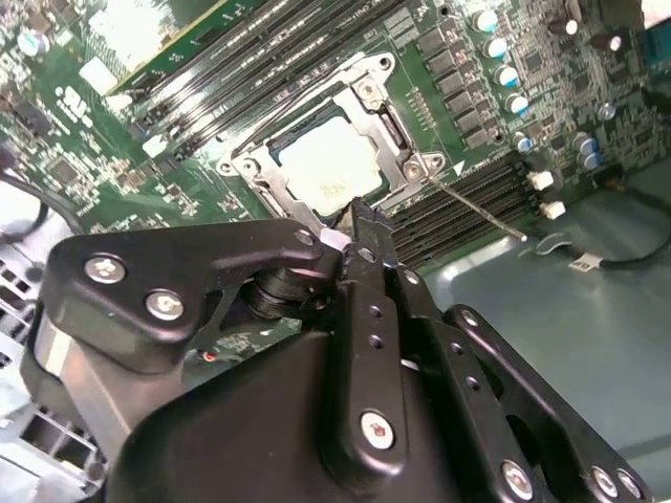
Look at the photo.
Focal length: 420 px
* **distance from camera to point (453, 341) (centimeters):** 9.4
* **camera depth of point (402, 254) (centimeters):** 24.4
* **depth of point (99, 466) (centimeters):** 24.6
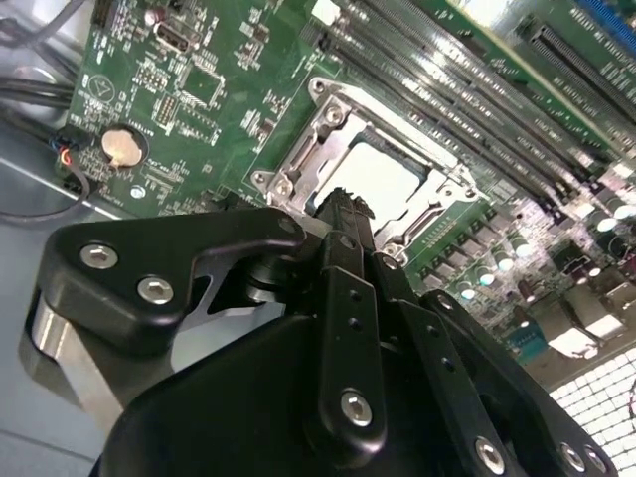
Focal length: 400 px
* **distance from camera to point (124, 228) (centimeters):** 7.9
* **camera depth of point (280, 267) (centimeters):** 10.8
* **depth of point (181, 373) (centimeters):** 6.4
